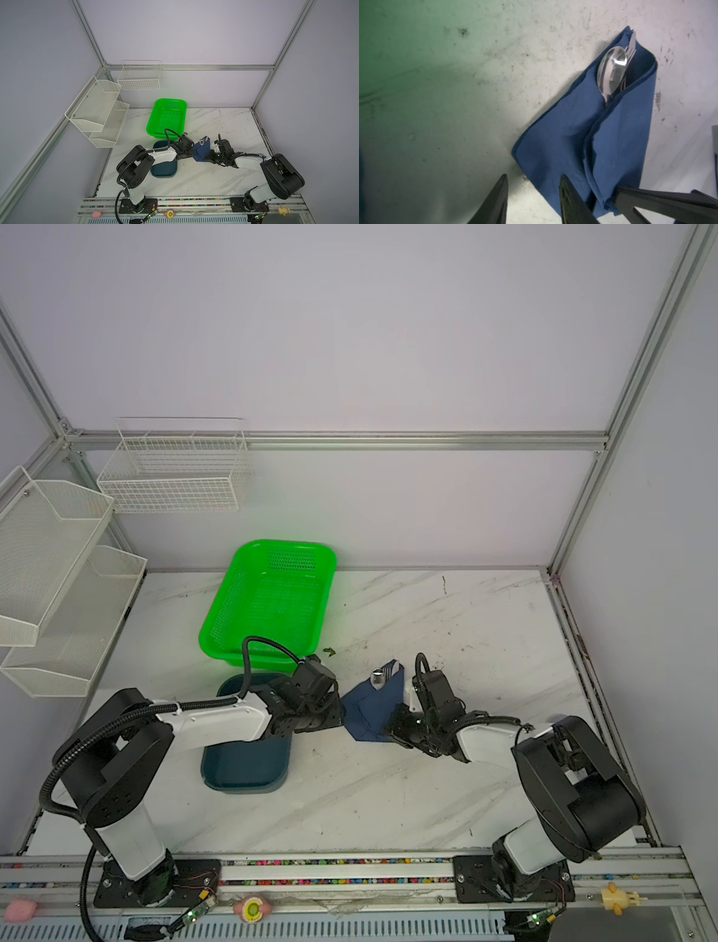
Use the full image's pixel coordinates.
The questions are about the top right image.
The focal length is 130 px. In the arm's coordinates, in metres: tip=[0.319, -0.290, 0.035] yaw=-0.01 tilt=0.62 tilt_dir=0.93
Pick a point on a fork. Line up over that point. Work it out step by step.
Fork: at (633, 52)
Where the gripper would land: (527, 174)
Gap right in the image ≈ 0.133 m
Gap up in the image ≈ 0.117 m
Image right, in the arm's axes = (cos(yaw), sin(yaw)) = (cos(-0.01), sin(-0.01)) = (1.000, -0.010)
Image up, in the arm's axes = (-sin(yaw), cos(yaw)) = (0.010, 1.000)
Move = gap right · image right + gap up · image up = 0.133 · (1.000, -0.010) + 0.117 · (0.010, 1.000) = (0.134, 0.116) m
Goal = tip + move = (0.319, -0.290) + (0.134, 0.116) = (0.453, -0.174) m
Length of the move = √(0.134² + 0.116²) = 0.177 m
Lined up to begin with (within 0.02 m)? 0.177 ≥ 0.02, so no
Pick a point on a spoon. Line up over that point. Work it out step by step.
Spoon: at (611, 67)
Where the gripper would land: (527, 174)
Gap right in the image ≈ 0.087 m
Gap up in the image ≈ 0.092 m
Image right, in the arm's axes = (cos(yaw), sin(yaw)) = (cos(-0.01), sin(-0.01)) = (1.000, -0.010)
Image up, in the arm's axes = (-sin(yaw), cos(yaw)) = (0.010, 1.000)
Move = gap right · image right + gap up · image up = 0.087 · (1.000, -0.010) + 0.092 · (0.010, 1.000) = (0.088, 0.091) m
Goal = tip + move = (0.319, -0.290) + (0.088, 0.091) = (0.407, -0.199) m
Length of the move = √(0.088² + 0.091²) = 0.127 m
Lined up to begin with (within 0.02 m)? 0.127 ≥ 0.02, so no
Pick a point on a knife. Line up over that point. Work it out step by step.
Knife: at (633, 39)
Where the gripper would land: (527, 174)
Gap right in the image ≈ 0.133 m
Gap up in the image ≈ 0.132 m
Image right, in the arm's axes = (cos(yaw), sin(yaw)) = (cos(-0.01), sin(-0.01)) = (1.000, -0.010)
Image up, in the arm's axes = (-sin(yaw), cos(yaw)) = (0.010, 1.000)
Move = gap right · image right + gap up · image up = 0.133 · (1.000, -0.010) + 0.132 · (0.010, 1.000) = (0.134, 0.131) m
Goal = tip + move = (0.319, -0.290) + (0.134, 0.131) = (0.453, -0.159) m
Length of the move = √(0.134² + 0.131²) = 0.187 m
Lined up to begin with (within 0.02 m)? 0.187 ≥ 0.02, so no
